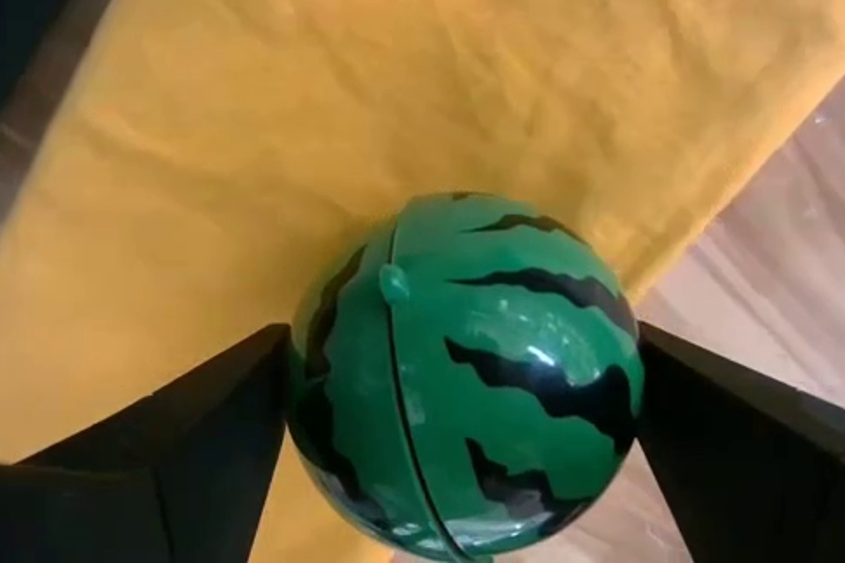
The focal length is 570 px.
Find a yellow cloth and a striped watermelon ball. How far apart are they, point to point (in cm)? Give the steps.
Yellow cloth: at (361, 93), depth ≈ 10.8 cm
Striped watermelon ball: at (462, 370), depth ≈ 7.6 cm
Offset in the image plane ≈ 4.9 cm
Depth offset = 10.8 − 7.6 = 3.2 cm
Total distance = √(offset in the image plane² + depth offset²) = √(4.9² + 3.2²) = 5.9 cm
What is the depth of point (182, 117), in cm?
10.6
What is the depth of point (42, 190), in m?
0.107
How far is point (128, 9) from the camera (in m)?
0.095
